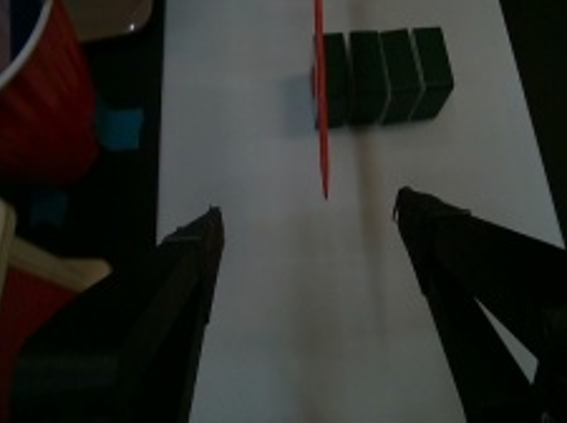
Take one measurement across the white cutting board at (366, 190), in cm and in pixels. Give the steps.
Real size ≈ 27.5 cm
Opposite edges: (159, 194), (544, 188)
Size in pixels = √((544 − 159)² + (194 − 188)²) = 385 px
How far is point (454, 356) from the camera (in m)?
0.11
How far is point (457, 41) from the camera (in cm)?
31.4
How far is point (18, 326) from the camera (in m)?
0.17
